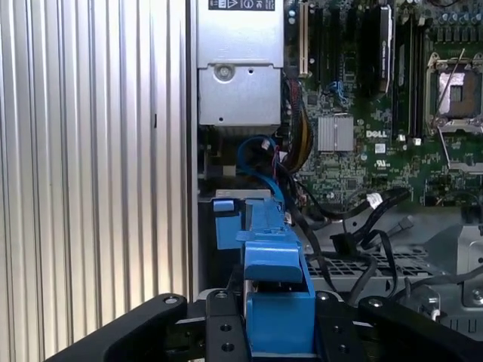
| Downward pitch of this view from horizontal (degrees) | 87 deg |
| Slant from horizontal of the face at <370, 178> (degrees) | 1 deg |
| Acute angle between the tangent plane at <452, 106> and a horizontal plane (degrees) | 4 deg |
